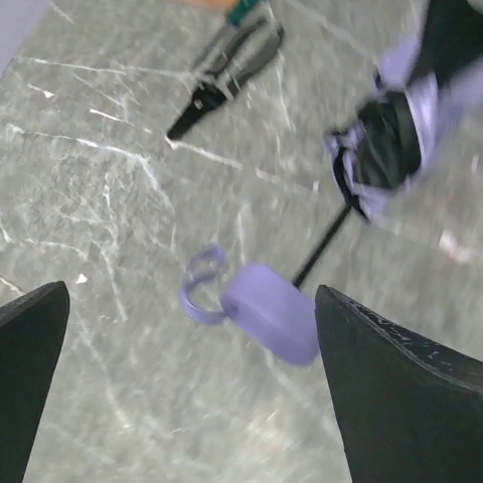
<question>For someone standing behind the camera and looking the same way, is the thin black shaft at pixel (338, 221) to their left or right?</question>
<answer>Right.</answer>
<question>If the thin black shaft were pushed directly toward the centre of the photo, which way would it move in the image, left or right?</question>
<answer>Left.</answer>
